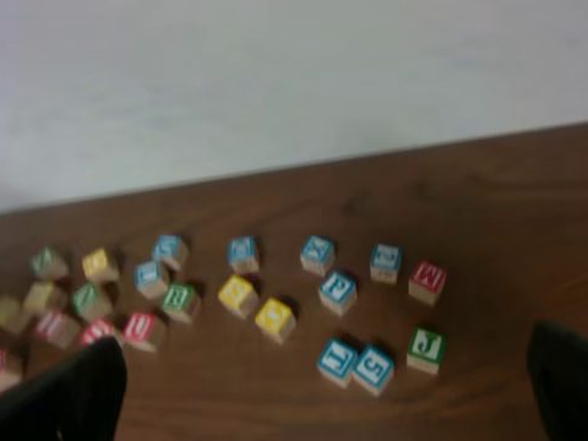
In the camera image, which one lacks the other on its left side: the yellow-topped cube at pixel [275, 319] or the red-lettered wooden cube at pixel [426, 281]?
Answer: the yellow-topped cube
Is a small leftward camera yaw a good way to centre the red-lettered wooden cube at pixel [426, 281]?
Answer: no
If this camera image were flipped horizontally once, which side of the yellow-topped cube at pixel [275, 319] would the green block at pixel [426, 344] be on: left or right?
Answer: left
After exchanging the two side halves of this picture, would the left half contain the green block at pixel [426, 344]?
Answer: yes
